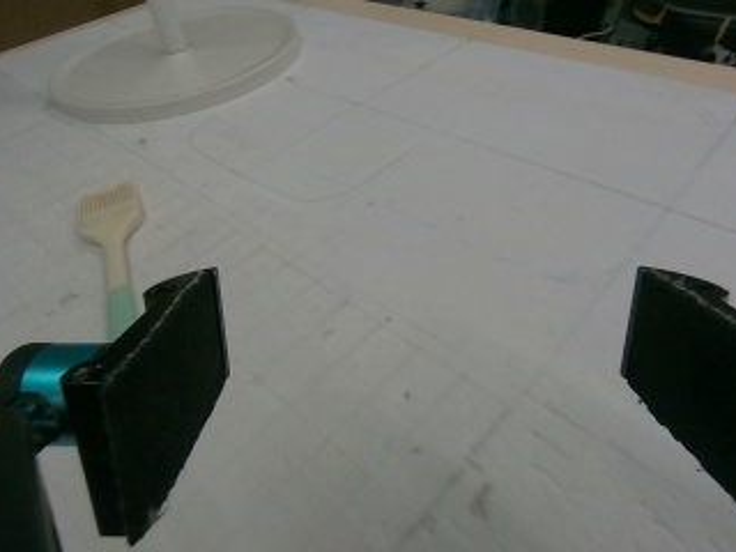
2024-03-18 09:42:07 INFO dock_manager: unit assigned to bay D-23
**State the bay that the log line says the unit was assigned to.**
The unit was assigned to bay D-23.

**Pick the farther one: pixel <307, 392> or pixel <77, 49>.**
pixel <77, 49>

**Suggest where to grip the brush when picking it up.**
By its handle

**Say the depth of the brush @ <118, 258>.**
9.6 inches

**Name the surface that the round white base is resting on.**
The white tabletop

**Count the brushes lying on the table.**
There is one brush on the table.

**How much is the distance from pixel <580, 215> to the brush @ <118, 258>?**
8.7 inches

